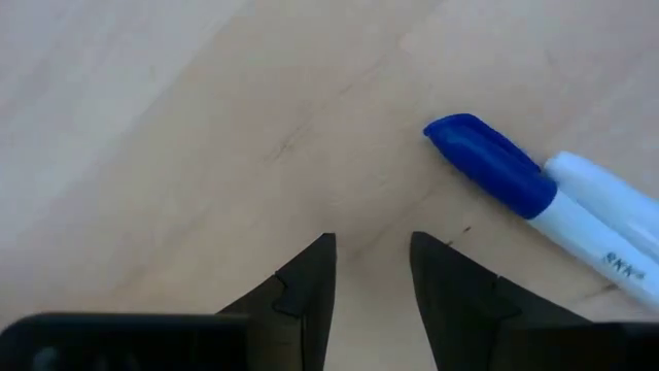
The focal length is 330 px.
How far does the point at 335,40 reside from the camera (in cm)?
11.0

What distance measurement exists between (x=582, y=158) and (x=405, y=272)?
61mm

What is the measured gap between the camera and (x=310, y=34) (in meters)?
0.112

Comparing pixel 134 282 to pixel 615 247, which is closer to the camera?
pixel 615 247

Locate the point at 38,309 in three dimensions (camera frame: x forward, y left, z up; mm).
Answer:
(157, 140, -57)

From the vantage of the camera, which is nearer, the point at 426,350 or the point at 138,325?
the point at 138,325

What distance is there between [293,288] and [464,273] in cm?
3.7

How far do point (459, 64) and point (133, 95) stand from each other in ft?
0.405

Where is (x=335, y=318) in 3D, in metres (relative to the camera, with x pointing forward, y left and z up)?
(0.117, -0.001, -0.046)

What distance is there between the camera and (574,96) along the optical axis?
93 millimetres

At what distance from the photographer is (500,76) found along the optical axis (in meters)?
0.098

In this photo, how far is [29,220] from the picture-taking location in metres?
0.154

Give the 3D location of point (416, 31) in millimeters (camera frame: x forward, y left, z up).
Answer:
(103, -26, 49)

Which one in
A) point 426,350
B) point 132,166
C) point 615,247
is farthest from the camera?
point 132,166

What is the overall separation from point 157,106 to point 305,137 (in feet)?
0.209

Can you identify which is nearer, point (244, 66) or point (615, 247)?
point (615, 247)

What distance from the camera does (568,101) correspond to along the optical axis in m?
0.093

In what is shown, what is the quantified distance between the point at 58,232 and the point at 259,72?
0.121m

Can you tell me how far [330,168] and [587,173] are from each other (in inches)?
2.92

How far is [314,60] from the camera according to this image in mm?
112

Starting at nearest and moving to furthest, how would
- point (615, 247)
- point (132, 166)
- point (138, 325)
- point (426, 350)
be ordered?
point (138, 325)
point (615, 247)
point (426, 350)
point (132, 166)

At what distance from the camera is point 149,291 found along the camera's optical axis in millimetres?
138

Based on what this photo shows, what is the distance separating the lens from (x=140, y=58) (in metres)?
0.131
